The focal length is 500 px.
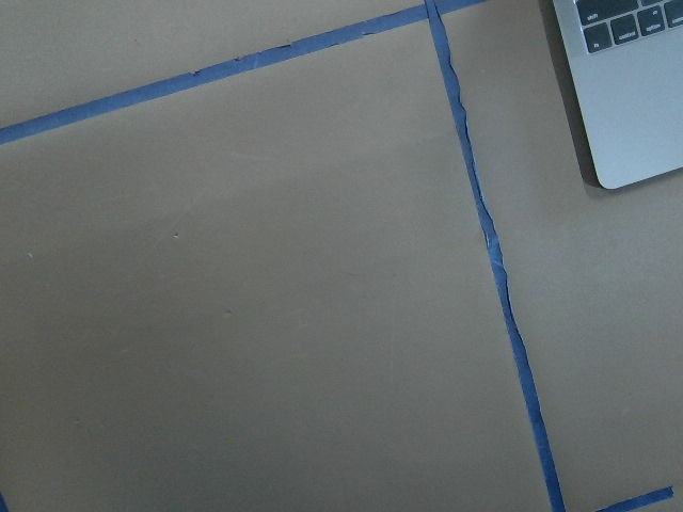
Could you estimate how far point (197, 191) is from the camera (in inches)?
13.47

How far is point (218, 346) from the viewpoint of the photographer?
356mm

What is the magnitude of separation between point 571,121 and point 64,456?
1.429 feet

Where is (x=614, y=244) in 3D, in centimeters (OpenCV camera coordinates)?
(19.8, -1.0, 36.0)

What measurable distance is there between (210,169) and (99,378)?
169 mm

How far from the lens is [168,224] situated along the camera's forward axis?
344mm

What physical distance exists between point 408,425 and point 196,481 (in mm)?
162

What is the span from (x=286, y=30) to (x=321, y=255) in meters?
0.154

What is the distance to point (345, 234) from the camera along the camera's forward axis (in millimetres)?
350

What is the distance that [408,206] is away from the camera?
1.149ft

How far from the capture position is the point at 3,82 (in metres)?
0.328

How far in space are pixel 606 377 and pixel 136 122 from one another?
0.385 meters

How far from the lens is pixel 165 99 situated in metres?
0.334

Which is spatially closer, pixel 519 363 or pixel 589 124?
pixel 589 124

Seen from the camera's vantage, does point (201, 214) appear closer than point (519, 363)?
Yes

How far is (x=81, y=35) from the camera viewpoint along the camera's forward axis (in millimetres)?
327

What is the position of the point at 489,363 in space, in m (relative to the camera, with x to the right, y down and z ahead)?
(0.109, 0.077, 0.367)

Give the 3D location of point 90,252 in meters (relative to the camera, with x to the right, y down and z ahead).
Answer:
(-0.174, -0.005, 0.344)

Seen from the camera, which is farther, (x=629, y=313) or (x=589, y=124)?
(x=629, y=313)

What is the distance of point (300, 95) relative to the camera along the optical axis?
33.8cm

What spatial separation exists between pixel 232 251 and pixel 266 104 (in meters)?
0.104
